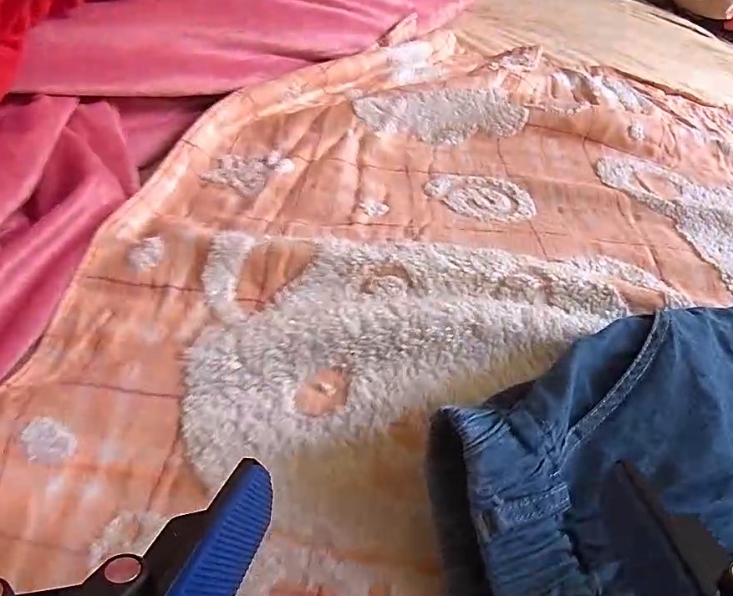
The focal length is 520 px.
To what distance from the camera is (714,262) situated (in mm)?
286

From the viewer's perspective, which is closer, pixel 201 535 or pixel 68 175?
pixel 201 535

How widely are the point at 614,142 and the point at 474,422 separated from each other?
0.35 m

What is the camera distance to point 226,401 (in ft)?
0.69

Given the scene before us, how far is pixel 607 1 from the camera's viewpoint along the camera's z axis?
1234 mm

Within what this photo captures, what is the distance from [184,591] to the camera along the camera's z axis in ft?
0.23

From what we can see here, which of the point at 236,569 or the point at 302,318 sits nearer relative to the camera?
the point at 236,569

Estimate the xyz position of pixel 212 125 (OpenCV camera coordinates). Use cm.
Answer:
(-12.5, -13.8, 38.5)

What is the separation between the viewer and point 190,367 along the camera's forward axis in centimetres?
21.7

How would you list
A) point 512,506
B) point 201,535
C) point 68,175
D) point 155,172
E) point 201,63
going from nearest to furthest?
point 201,535 < point 512,506 < point 68,175 < point 155,172 < point 201,63

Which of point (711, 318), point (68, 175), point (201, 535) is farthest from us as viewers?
point (68, 175)

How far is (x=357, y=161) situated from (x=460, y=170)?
76 mm

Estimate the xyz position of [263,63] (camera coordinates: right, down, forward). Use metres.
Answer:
(-0.098, -0.214, 0.432)

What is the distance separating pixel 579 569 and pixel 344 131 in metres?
0.35

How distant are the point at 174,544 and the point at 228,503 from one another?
0.02 m

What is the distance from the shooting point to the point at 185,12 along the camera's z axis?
0.36m

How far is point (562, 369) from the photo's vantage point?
19.6 centimetres

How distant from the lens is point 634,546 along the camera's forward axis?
81 millimetres

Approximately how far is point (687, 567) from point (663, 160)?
1.433 feet

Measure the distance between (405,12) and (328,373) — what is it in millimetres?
533

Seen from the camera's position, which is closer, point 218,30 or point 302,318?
point 302,318

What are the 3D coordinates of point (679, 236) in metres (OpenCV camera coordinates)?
(0.216, -0.047, 0.312)

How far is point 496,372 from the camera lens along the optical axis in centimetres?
22.4
